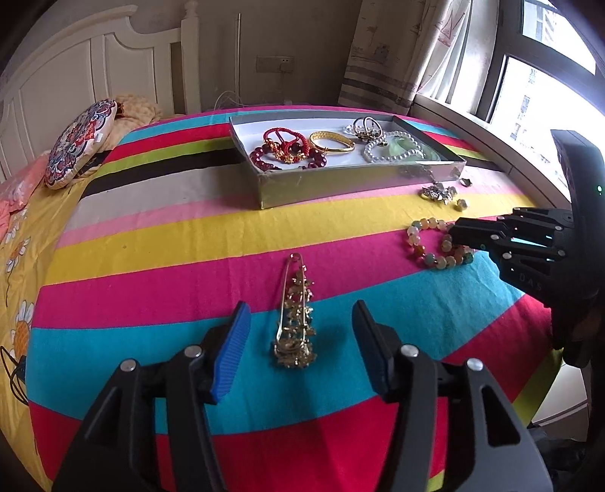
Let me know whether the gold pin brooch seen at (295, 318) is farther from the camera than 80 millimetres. Yes
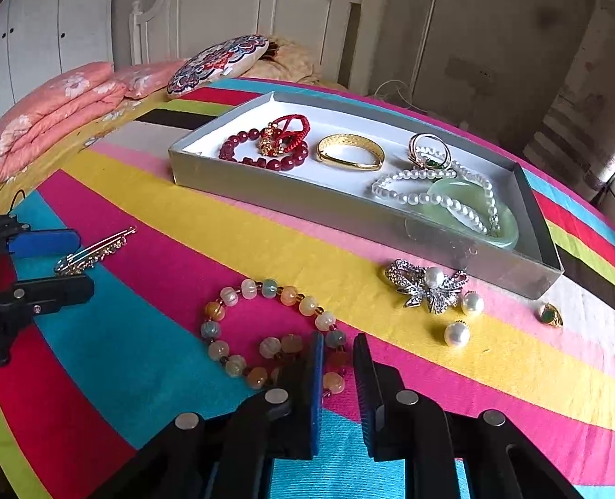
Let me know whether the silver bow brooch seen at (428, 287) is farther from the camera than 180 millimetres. No
